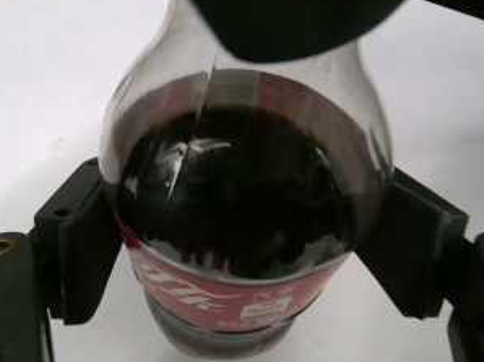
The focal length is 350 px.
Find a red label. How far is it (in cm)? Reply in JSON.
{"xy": [226, 307], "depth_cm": 7.9}
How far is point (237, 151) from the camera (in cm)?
6.5
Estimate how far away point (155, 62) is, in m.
0.07
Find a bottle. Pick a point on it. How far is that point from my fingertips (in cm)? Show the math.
Where the fingertips would meet: pixel (239, 180), depth ≈ 11.2 cm
Bottle: pixel (247, 161), depth ≈ 6.5 cm
Forward = object depth − fingertip depth = 6.5 − 11.2 = -4.7 cm
Right of the fingertips ≈ -0.3 cm
Down from the fingertips ≈ -0.4 cm
Distance = √(forward² + right² + down²) = √((-4.7)² + (-0.3)² + (-0.4)²) = 4.7 cm
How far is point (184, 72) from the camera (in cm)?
6.7
